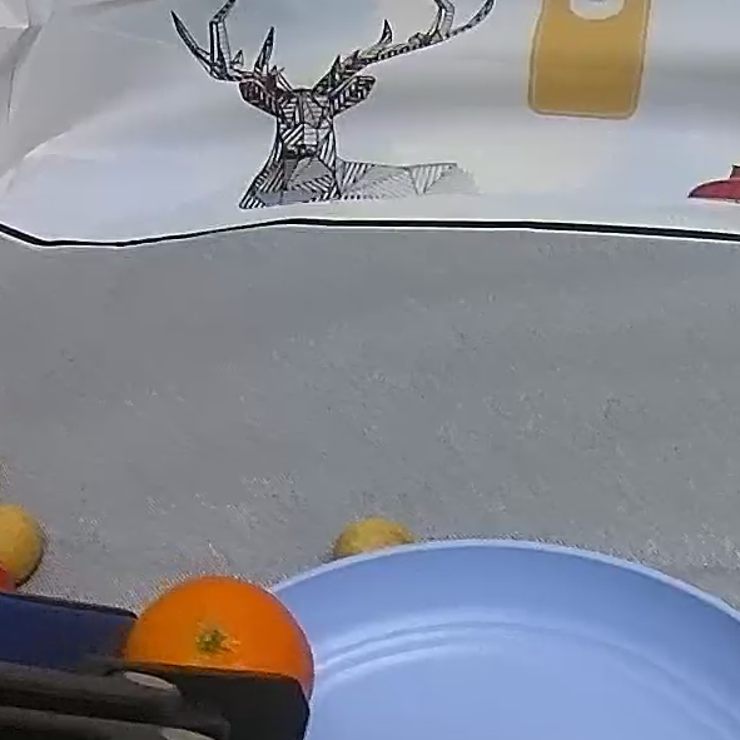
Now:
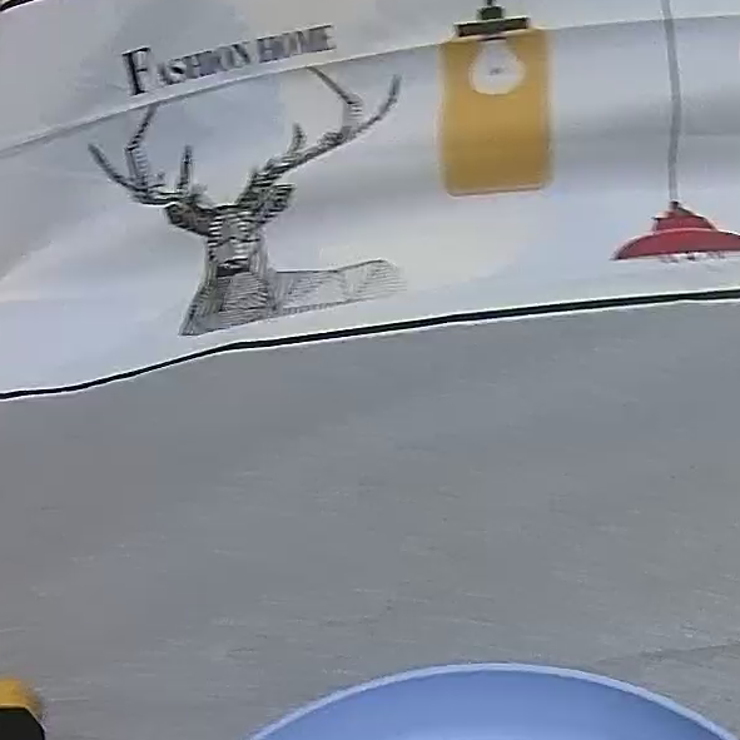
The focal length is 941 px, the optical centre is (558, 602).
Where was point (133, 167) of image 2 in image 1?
[213, 40]
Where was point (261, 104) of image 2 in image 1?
out of view
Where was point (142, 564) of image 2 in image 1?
[173, 414]
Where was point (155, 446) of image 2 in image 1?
[201, 305]
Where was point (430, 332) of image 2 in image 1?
[496, 234]
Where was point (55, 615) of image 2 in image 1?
[74, 454]
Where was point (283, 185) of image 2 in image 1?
[364, 77]
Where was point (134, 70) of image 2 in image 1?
out of view
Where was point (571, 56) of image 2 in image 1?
out of view
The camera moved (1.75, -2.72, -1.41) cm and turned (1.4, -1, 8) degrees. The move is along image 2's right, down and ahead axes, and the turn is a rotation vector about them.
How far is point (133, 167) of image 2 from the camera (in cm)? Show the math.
In image 1: (213, 40)
Lens distortion: too large to triangulate
Depth by eye ≈ 49.0 cm
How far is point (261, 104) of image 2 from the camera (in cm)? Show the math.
In image 1: out of view, so can't triangulate
Depth by eye ≈ 47.8 cm
